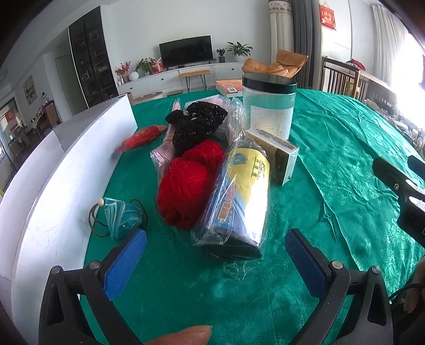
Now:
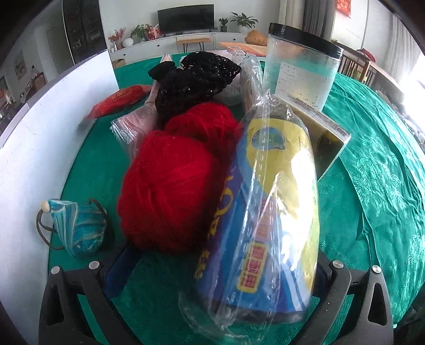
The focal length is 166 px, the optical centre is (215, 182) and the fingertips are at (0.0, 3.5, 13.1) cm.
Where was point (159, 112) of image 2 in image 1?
[175, 147]
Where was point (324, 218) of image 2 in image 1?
[287, 207]
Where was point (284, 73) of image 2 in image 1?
[253, 113]
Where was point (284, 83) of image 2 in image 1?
[255, 120]
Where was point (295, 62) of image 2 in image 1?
[260, 104]
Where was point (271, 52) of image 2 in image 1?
[245, 98]
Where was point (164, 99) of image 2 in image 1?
[179, 139]
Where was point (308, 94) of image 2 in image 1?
[273, 125]
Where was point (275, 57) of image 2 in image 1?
[248, 101]
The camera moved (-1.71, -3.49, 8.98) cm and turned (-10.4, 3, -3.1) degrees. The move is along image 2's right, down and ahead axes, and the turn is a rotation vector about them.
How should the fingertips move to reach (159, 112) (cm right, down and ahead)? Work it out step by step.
Match in image 1: (175, 147)
Lens distortion: too large to triangulate
Depth by eye ≈ 15.2 cm
Right of the camera ≈ -5.8 cm
Down from the camera ≈ -7.2 cm
Offset = (right, down, depth) - fingertips = (-5.8, -7.2, 15.2) - (0.0, 3.5, 13.1) = (-5.8, -10.7, 2.1) cm
Between the fingers? no
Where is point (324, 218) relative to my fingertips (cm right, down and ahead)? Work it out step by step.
Match in image 1: (287, 207)
Lens distortion: too large to triangulate
Depth by eye ≈ 13.2 cm
Right of the camera ≈ 10.5 cm
Down from the camera ≈ 3.5 cm
Offset = (right, down, depth) - fingertips = (10.5, 3.5, 13.2) - (0.0, 3.5, 13.1) = (10.5, 0.0, 0.1) cm
Between the fingers? no
